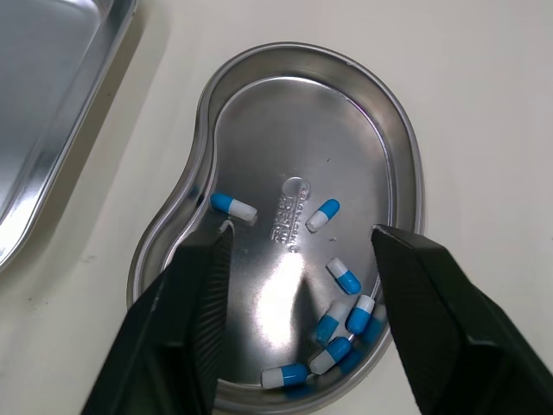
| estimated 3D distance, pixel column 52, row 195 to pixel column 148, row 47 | 9.8 cm |
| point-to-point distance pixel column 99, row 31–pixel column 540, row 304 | 26.4 cm |
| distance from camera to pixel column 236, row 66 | 17.2 cm |
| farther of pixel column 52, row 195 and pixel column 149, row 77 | pixel column 149, row 77 |
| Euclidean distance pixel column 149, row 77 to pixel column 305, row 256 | 13.0 cm |
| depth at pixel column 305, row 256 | 16.4 cm |
